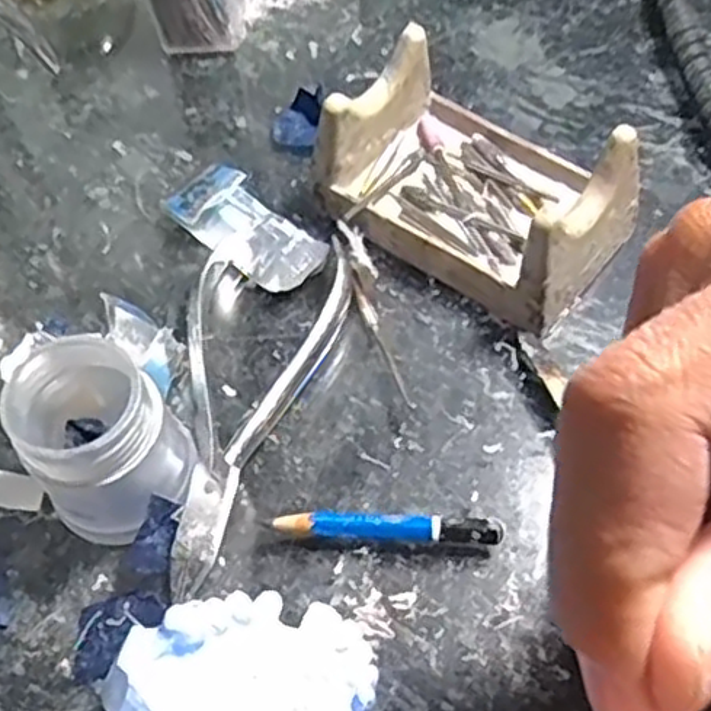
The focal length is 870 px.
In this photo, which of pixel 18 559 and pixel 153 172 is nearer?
pixel 18 559

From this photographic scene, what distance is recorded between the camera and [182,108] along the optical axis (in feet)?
1.161

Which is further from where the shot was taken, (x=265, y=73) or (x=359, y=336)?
(x=265, y=73)

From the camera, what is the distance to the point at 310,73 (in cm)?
35.8

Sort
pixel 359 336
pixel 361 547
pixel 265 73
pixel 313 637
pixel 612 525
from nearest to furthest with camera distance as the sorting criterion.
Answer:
1. pixel 612 525
2. pixel 313 637
3. pixel 361 547
4. pixel 359 336
5. pixel 265 73

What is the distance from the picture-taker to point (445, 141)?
0.321 meters

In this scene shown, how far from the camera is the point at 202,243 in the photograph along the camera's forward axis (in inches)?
12.32

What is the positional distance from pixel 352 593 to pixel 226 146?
0.602 ft

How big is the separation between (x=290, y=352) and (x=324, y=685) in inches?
4.54

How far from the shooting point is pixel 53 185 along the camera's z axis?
33.4 cm

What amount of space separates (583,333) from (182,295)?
0.446ft

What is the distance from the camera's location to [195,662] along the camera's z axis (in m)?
0.204

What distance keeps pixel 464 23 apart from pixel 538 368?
0.171 m

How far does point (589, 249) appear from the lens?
281mm

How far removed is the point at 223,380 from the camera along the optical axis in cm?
28.4

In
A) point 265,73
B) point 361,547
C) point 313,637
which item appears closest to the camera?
point 313,637

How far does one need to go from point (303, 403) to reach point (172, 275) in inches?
2.78

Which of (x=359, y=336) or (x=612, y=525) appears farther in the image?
(x=359, y=336)

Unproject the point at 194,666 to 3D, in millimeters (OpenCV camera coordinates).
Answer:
(-39, 75, 203)

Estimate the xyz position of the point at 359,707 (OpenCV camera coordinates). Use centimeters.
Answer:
(0.1, 8.5, 20.3)

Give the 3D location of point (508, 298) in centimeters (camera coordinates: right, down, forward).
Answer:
(4.9, -1.8, 28.0)

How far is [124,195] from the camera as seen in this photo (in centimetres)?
32.9

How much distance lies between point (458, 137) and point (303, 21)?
0.326 feet
